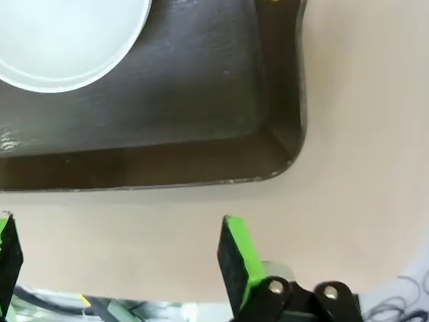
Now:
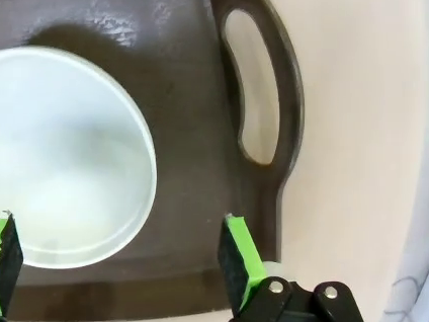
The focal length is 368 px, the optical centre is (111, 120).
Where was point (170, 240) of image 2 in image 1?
[186, 96]
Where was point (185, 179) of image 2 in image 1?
[200, 21]
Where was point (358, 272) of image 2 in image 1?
[398, 173]
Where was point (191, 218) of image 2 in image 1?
[208, 68]
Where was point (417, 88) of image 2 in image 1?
out of view
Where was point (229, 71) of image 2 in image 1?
out of view
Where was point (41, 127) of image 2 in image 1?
out of view
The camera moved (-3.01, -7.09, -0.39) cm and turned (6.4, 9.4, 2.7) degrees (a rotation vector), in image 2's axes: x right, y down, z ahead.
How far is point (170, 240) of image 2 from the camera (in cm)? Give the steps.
Match in image 1: (186, 96)
Lens distortion: too large to triangulate
Depth ≈ 23.5 cm
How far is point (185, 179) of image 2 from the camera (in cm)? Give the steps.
Match in image 1: (200, 21)
Lens distortion: small
Without the rotation = (200, 21) rotated by (-6.4, -9.4, -2.7) degrees = (133, 63)
Parallax in y = 63 − 179 = -116 px
Pixels from centre = 63 − 120 = -57 px
Depth = (focal length × move down − pixels from centre × move ahead) / parallax = (368 × (-7.09) − (-57) × (-0.39)) / (-116) = (-2609.12 − 22.23) / (-116) = -2631.35 / (-116) = 22.7 cm
